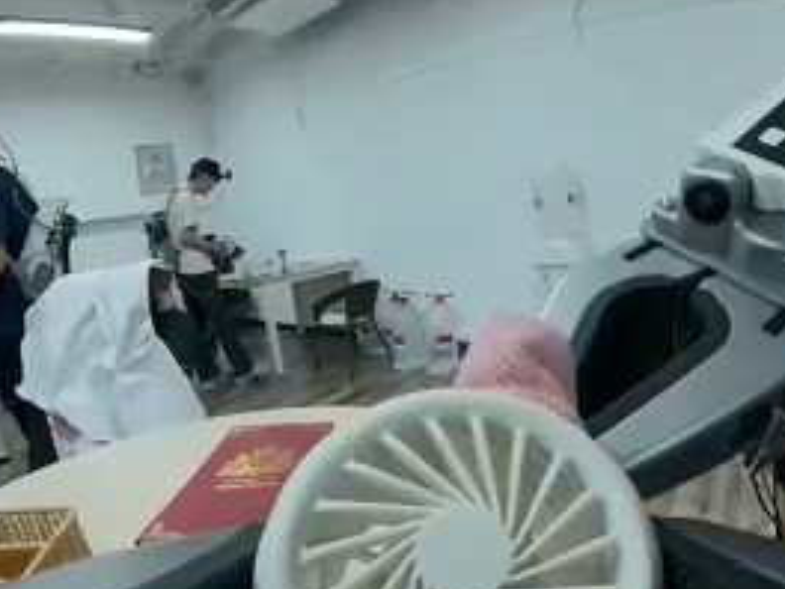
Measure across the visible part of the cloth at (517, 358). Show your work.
Real span ≈ 2.8 cm
Edge pixels: (471, 345), (574, 374)
Span in pixels = √((574 - 471)² + (374 - 345)²) = 107 px
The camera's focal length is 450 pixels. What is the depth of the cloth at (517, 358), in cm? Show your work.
Depth = focal length × real span / span in pixels = 450 × 2.8 / 107 = 11.8 cm
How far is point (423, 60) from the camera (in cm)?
306.2
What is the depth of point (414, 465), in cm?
9.8
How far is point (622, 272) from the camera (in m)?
0.172
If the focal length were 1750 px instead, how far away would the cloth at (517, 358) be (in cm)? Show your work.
Depth = focal length × real span / span in pixels = 1750 × 2.8 / 107 = 45.8 cm
